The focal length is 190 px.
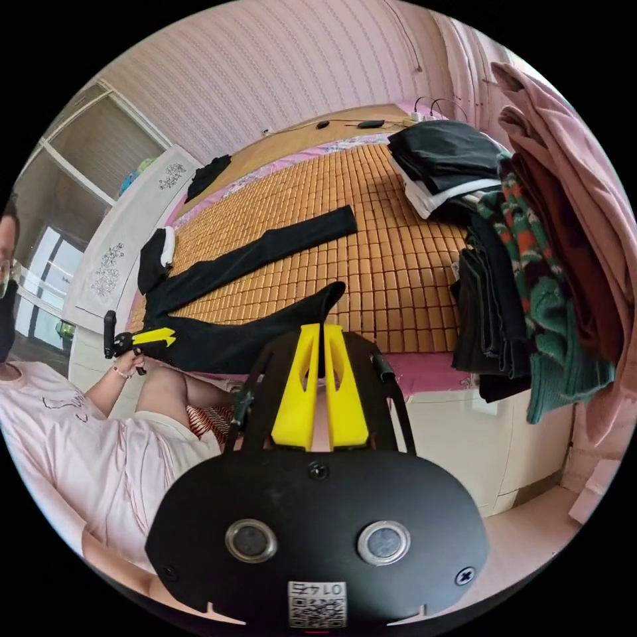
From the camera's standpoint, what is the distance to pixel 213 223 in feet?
2.25

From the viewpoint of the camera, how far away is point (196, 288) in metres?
0.53

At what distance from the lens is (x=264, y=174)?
26.95 inches

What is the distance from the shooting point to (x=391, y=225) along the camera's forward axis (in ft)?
1.15

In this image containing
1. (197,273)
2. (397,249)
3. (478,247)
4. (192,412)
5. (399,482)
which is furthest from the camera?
(197,273)

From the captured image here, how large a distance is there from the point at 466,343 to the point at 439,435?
65.4 cm

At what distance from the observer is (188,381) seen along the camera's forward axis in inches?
21.60

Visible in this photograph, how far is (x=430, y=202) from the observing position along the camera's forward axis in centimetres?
27.1

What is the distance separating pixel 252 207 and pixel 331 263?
47.6cm

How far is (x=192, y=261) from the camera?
0.64 metres

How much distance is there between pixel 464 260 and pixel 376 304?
0.16 meters

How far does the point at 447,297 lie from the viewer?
269 mm

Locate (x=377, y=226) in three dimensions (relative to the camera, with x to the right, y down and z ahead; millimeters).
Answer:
(125, -219, 368)

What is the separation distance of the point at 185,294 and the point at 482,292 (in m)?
0.77

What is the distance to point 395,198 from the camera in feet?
1.23

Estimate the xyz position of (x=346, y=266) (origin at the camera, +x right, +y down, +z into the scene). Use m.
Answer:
(0.050, -0.118, 0.358)

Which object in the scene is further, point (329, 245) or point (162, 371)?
point (162, 371)

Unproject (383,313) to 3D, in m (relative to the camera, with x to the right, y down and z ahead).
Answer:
(0.106, -0.021, 0.304)

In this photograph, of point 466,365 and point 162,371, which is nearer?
point 466,365

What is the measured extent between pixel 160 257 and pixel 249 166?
736 mm

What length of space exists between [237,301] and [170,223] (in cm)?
139.7

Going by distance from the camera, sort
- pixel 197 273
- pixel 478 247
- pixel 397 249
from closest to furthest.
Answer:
pixel 478 247, pixel 397 249, pixel 197 273

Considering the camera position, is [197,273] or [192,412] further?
[197,273]
